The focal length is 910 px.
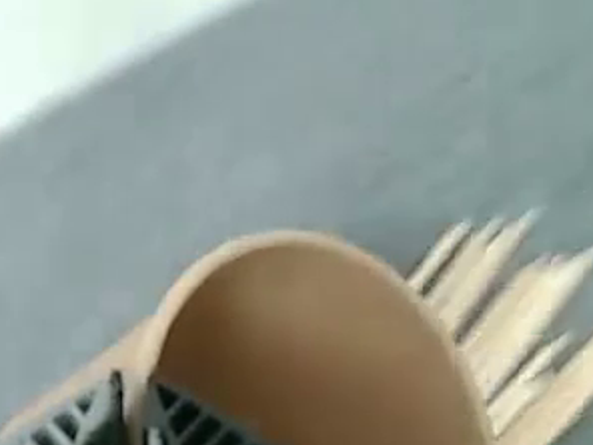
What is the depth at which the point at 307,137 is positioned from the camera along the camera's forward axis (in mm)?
408

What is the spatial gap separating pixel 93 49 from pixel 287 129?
10.4cm

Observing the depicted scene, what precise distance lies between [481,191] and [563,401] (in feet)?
0.304

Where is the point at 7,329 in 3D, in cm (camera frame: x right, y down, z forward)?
(-12.5, 4.6, 38.0)

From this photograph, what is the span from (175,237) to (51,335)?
68mm

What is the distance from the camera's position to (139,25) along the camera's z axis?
43.3cm

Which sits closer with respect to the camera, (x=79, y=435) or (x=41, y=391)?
(x=79, y=435)

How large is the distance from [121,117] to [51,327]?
0.103 meters

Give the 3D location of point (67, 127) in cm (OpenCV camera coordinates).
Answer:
(-10.5, -4.4, 41.1)

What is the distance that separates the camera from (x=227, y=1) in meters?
0.436

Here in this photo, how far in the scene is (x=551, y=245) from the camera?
1.291 feet

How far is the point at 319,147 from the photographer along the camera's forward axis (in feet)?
1.335

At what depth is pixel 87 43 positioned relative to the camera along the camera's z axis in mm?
432

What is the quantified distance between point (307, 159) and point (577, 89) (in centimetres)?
12.3

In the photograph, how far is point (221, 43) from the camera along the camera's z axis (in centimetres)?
42.7

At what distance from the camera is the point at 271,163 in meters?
0.403

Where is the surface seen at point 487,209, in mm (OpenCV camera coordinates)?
(80, -5, 398)

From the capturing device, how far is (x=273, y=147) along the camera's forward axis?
0.406 metres

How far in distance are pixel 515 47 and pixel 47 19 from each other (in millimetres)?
220

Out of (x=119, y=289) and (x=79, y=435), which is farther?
(x=119, y=289)
